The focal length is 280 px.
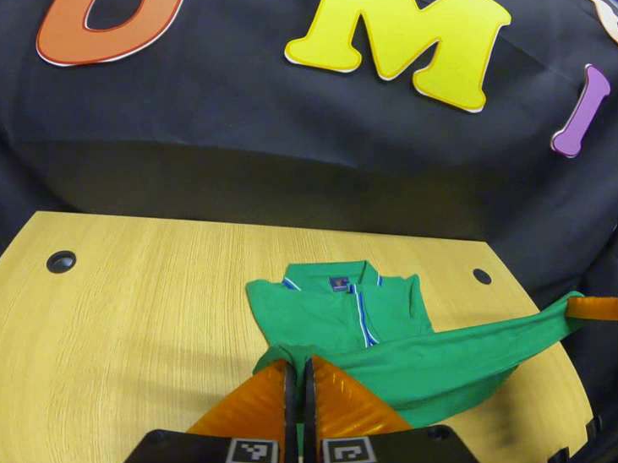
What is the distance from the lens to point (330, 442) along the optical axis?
2.19 inches

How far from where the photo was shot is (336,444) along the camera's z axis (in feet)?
0.177

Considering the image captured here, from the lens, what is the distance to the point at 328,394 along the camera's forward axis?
95mm

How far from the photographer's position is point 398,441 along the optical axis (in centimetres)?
5.3

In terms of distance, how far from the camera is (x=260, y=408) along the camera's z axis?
83mm

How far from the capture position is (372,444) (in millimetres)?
53

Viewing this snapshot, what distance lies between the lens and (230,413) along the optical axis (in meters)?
0.077

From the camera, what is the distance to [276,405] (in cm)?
8.6

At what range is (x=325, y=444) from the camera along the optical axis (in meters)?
0.054
